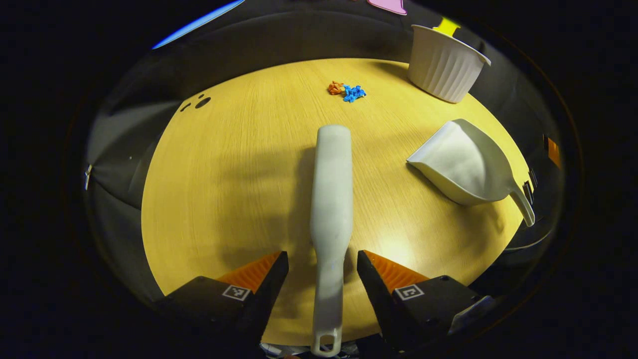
> Could you figure out which of the spot at x=336, y=167 and the spot at x=389, y=150 is farther away?
A. the spot at x=336, y=167 B. the spot at x=389, y=150
B
> Checking: how far is the spot at x=211, y=258 from my camera right now?
A. 0.082 metres B. 0.153 metres
B
> Where along the depth axis is the spot at x=343, y=135, counting from the camera?
A. 0.290 metres B. 0.148 metres
B
> Find out if the spot at x=244, y=215 is farther than 0.4 metres from the camera
A. Yes B. No
B
> Looking at this photo, what's the depth of the spot at x=205, y=191?
A. 0.651 metres B. 0.194 metres C. 0.356 metres D. 1.193 metres
B
> the depth at the spot at x=217, y=84?
A. 0.579 metres B. 0.352 metres
B
